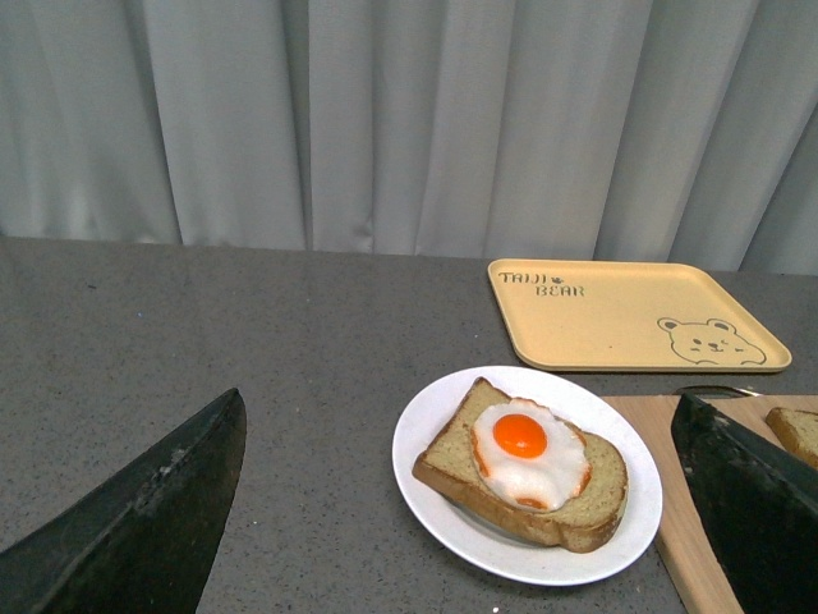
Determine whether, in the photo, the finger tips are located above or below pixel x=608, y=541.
above
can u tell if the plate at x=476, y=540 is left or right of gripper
right
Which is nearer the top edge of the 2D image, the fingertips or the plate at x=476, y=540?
the fingertips
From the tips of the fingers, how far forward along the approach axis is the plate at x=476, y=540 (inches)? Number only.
5.5
